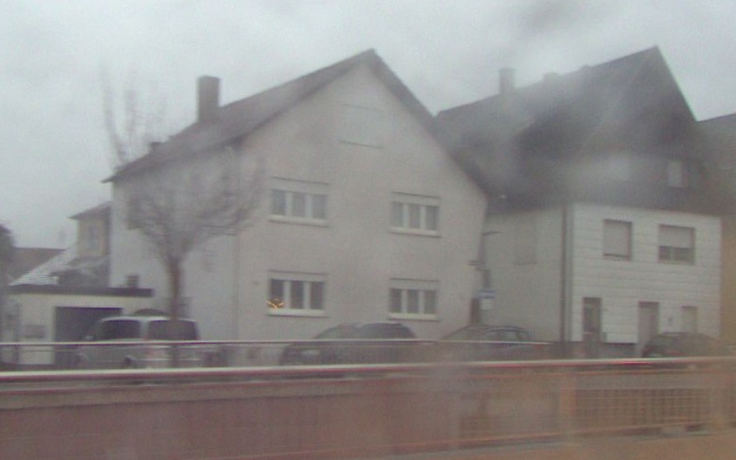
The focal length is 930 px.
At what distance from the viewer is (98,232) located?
37.8 metres

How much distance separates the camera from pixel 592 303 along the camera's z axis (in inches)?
1543

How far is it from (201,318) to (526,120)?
776 inches

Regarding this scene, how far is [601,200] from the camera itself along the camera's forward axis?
39.6 m

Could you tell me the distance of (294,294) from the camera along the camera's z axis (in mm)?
29629

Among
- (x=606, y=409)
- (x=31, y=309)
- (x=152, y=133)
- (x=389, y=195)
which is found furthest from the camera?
(x=389, y=195)

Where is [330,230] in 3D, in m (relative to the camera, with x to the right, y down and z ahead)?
(-1.28, 0.01, 30.23)

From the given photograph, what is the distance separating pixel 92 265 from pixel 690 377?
31.0 meters

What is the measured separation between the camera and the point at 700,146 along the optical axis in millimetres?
42536

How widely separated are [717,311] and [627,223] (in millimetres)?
10258

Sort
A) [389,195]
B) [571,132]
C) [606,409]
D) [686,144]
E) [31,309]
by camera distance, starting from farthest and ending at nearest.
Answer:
[686,144] → [571,132] → [389,195] → [31,309] → [606,409]

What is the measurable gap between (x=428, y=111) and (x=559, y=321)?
10.7m

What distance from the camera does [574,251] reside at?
3849cm

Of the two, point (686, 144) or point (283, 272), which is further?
point (686, 144)

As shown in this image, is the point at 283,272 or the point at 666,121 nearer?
the point at 283,272

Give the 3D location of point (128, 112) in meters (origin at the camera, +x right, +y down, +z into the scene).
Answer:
(-4.66, -2.20, 17.86)

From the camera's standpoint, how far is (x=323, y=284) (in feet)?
98.3

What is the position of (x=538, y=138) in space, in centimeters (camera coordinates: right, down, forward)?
(699, -362, 4158)

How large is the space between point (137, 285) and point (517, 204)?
56.8 feet

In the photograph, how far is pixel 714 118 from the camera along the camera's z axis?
180 feet

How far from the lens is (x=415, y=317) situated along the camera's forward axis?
32358 millimetres

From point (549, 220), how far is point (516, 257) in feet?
7.57
